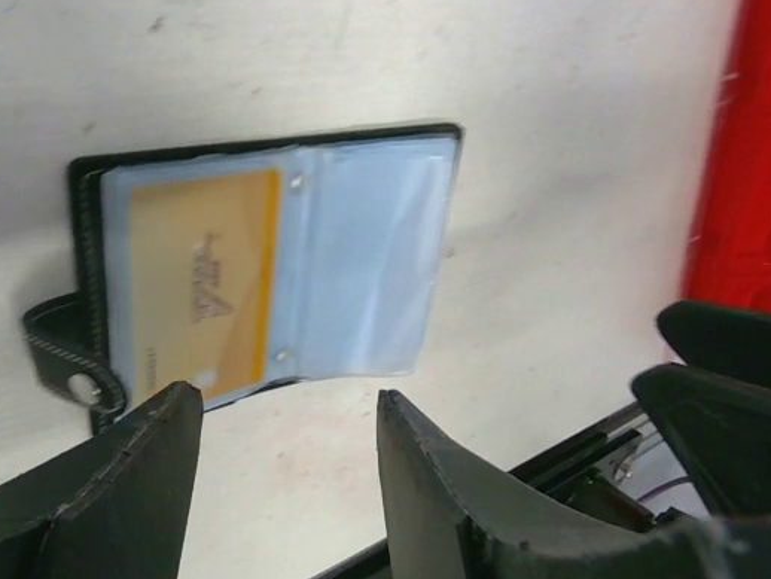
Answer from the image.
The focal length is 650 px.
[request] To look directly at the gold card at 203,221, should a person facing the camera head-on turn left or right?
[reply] right
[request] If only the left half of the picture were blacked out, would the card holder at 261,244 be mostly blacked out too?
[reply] yes
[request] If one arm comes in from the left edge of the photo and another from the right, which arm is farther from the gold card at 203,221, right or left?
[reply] right
